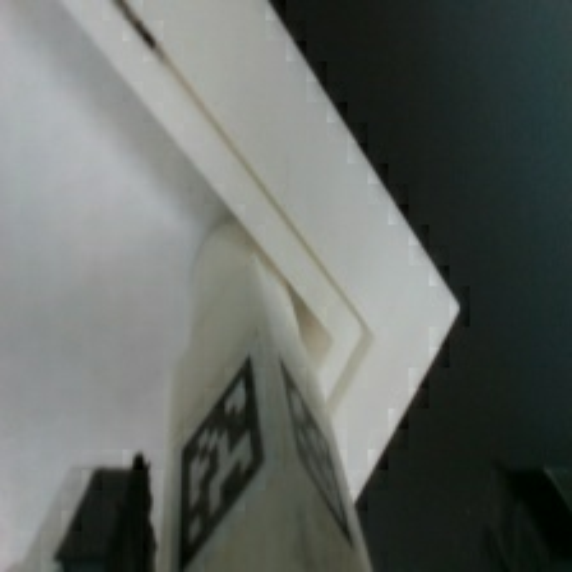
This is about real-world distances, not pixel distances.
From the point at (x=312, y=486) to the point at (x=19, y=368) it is 10.8 cm.
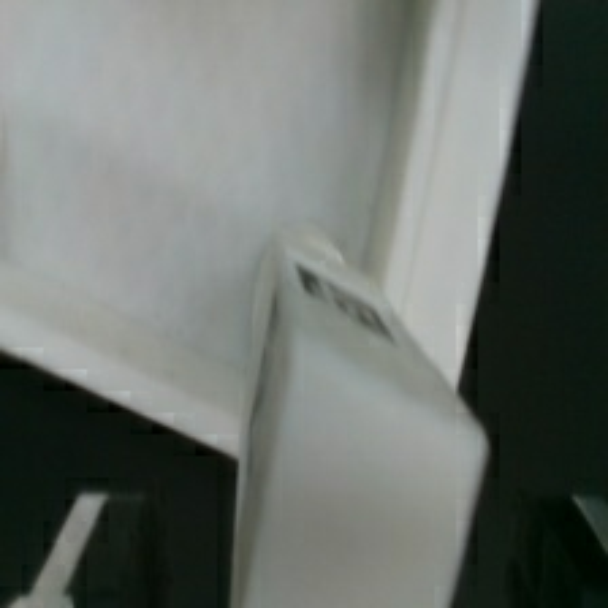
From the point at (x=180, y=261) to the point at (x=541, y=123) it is 12.9 cm.
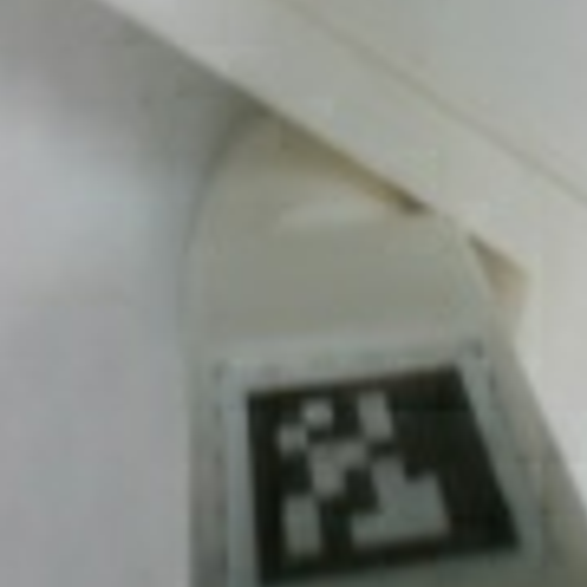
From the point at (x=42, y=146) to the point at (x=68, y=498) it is 2.9 cm.
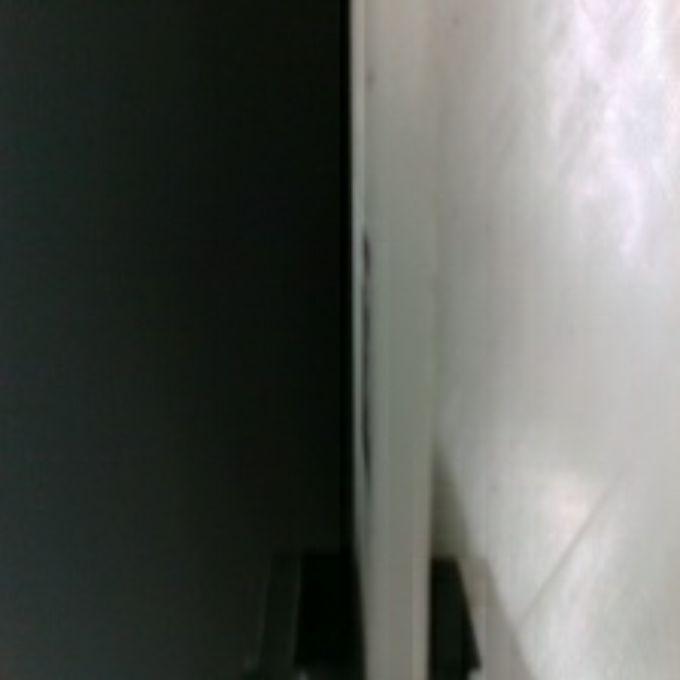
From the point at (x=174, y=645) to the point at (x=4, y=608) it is 4.4 cm.
